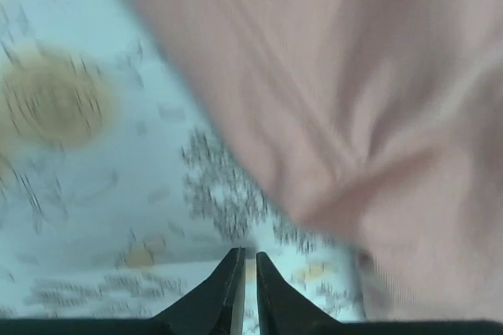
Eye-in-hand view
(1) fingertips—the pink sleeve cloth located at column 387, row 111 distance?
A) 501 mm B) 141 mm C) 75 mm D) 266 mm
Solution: C
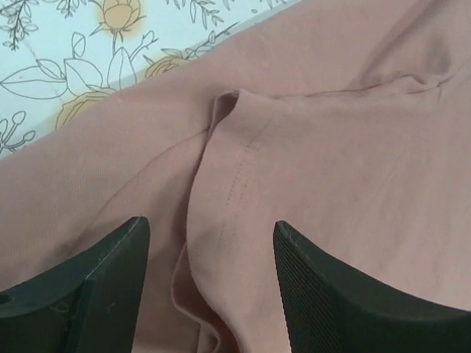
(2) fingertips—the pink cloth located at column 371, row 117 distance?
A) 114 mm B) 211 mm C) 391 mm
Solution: A
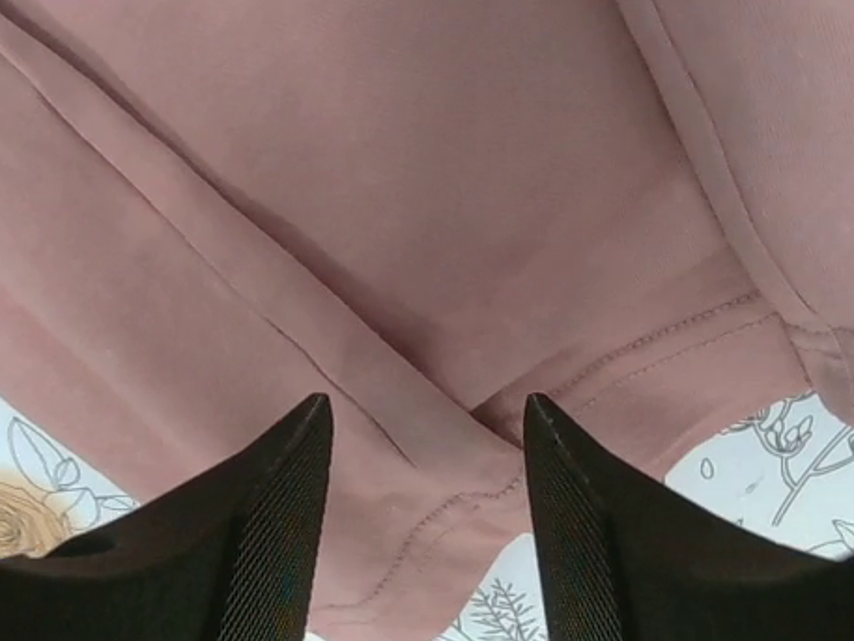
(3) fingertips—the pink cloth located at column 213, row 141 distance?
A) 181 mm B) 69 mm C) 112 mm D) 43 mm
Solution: B
